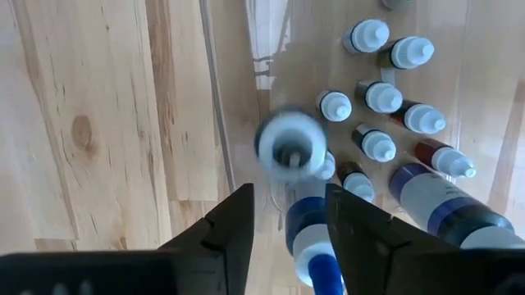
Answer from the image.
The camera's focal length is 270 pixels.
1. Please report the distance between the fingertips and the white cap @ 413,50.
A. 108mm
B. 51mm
A
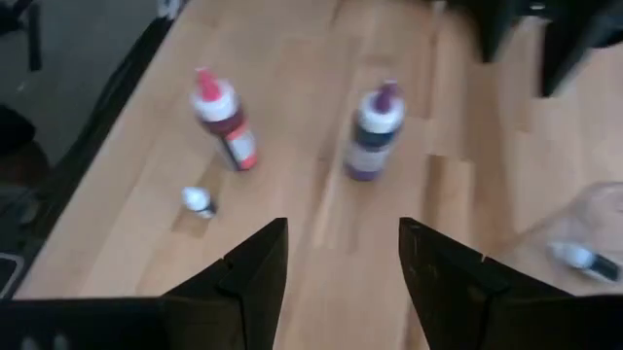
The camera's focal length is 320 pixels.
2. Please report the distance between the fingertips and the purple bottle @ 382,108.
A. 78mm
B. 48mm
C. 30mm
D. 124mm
D
